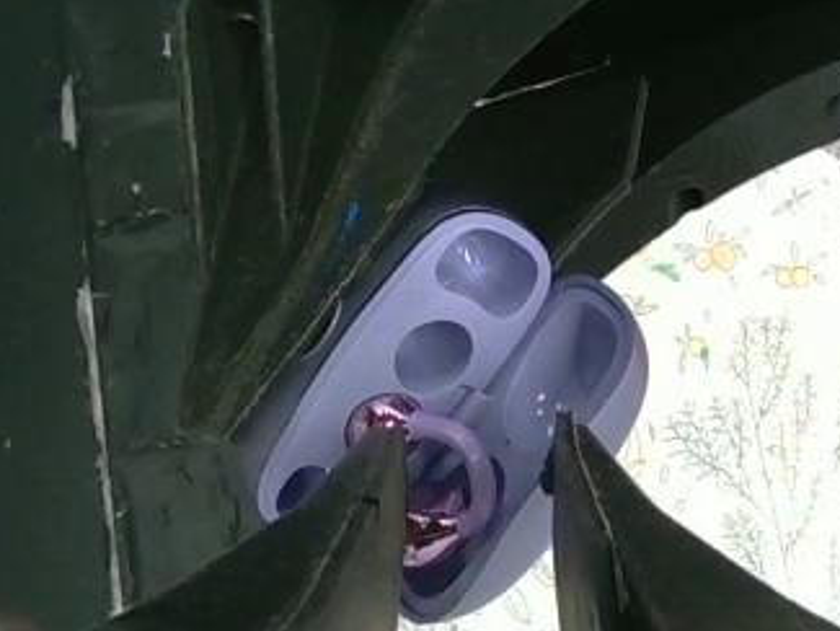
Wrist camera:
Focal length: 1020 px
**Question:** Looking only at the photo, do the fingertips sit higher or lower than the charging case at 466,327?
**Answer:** Lower.

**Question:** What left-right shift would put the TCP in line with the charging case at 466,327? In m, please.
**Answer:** Left 0.002 m.

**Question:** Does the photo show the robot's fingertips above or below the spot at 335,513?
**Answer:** Above.

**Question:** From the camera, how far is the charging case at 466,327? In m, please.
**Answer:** Approx. 0.160 m.

